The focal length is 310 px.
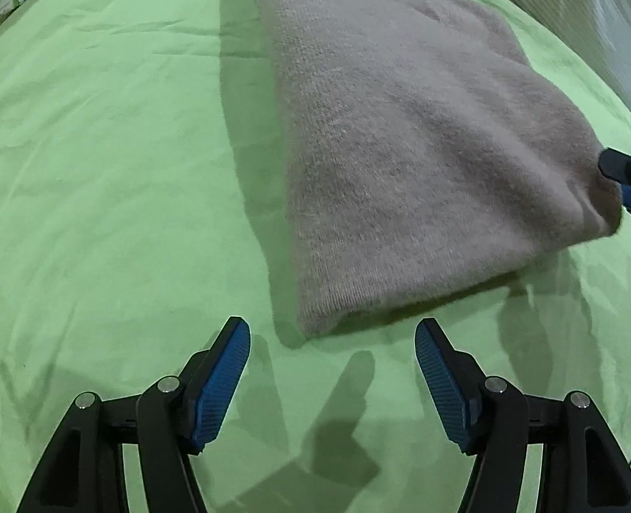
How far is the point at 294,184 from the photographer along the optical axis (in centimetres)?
13.0

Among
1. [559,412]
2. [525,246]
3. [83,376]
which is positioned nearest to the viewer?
[559,412]

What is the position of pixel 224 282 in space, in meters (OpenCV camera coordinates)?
(-0.042, 0.012, 0.140)

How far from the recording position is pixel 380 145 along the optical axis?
122 millimetres

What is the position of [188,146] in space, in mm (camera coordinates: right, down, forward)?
(-70, -59, 153)

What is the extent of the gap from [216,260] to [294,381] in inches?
2.63

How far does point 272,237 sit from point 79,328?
0.354 feet

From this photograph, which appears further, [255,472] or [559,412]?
[255,472]

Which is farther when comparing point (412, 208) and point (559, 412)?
point (412, 208)

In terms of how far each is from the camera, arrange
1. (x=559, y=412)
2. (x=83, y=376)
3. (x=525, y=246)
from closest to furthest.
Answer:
(x=559, y=412), (x=83, y=376), (x=525, y=246)

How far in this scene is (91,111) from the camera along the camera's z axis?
0.141 metres

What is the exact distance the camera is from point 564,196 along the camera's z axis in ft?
0.442

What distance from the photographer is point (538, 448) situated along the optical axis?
0.149 metres

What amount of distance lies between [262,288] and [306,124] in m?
0.076

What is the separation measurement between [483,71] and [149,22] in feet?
0.808

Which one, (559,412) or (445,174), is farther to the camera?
(445,174)

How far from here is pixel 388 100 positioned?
0.409 feet

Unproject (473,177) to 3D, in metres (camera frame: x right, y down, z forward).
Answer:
(0.076, -0.038, 0.132)

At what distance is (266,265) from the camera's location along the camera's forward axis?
0.148 m

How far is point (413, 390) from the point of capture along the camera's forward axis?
148 mm

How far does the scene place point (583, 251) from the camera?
230 mm

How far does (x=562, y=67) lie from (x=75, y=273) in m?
0.686

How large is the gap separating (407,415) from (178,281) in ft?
0.433
